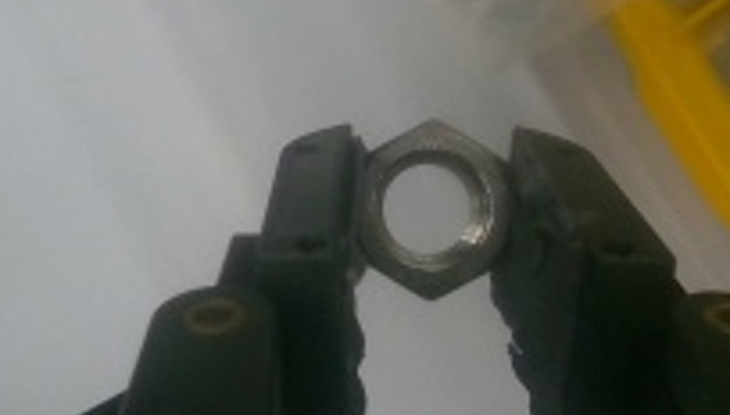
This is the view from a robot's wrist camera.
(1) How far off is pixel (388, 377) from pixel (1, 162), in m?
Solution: 0.151
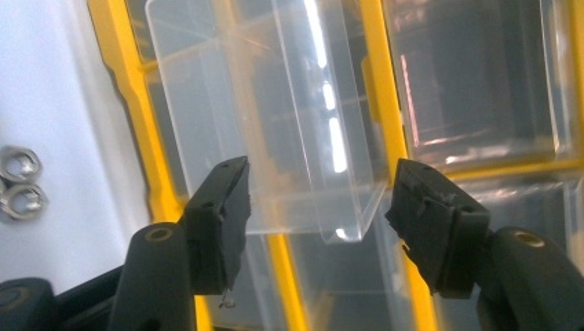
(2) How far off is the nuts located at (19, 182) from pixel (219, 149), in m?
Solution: 0.117
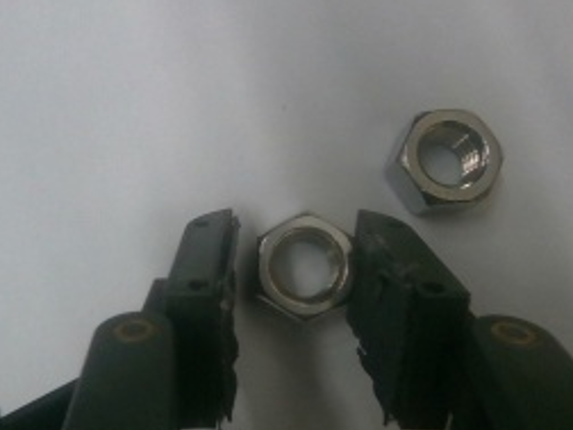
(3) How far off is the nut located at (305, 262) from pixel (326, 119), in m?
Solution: 0.035
